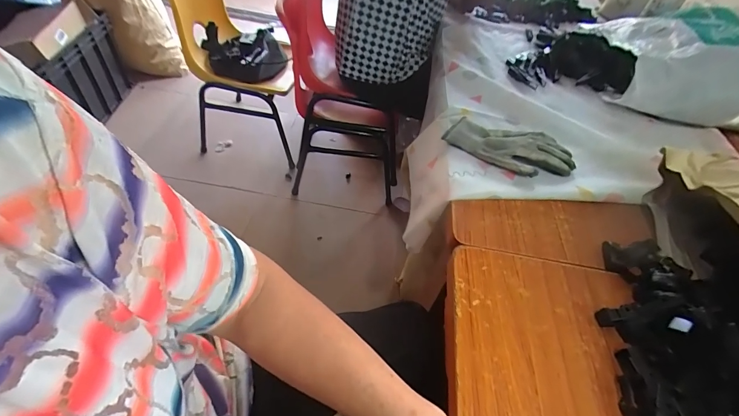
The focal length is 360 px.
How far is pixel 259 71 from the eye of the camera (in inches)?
45.68

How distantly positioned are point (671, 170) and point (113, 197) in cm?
68.9

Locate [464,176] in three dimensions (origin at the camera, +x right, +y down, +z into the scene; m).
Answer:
(0.151, -0.049, 0.566)

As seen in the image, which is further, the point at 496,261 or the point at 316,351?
the point at 496,261

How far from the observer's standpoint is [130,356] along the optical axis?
0.710ft

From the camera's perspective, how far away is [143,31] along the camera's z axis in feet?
4.614

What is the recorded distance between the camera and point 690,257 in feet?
1.688

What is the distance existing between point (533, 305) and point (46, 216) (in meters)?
0.459

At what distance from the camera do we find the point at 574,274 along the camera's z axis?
18.66 inches

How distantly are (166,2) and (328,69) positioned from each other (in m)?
0.895

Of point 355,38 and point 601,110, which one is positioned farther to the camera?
point 355,38

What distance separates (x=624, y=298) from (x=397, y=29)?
0.734m

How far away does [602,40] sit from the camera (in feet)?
2.779

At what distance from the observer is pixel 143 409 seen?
213mm

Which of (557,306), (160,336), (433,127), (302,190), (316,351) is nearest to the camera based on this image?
(160,336)

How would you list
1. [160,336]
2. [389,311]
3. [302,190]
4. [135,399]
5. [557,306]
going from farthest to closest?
1. [302,190]
2. [389,311]
3. [557,306]
4. [160,336]
5. [135,399]

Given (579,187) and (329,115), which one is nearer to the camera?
(579,187)

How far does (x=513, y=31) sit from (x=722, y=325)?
2.612 ft

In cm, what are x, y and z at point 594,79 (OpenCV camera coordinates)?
(50.3, -28.7, 79.7)

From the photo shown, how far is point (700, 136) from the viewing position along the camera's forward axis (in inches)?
28.85

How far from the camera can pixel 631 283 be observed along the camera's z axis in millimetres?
472

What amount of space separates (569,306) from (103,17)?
164.5 centimetres

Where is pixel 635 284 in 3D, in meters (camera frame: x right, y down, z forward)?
(0.350, 0.101, 0.469)
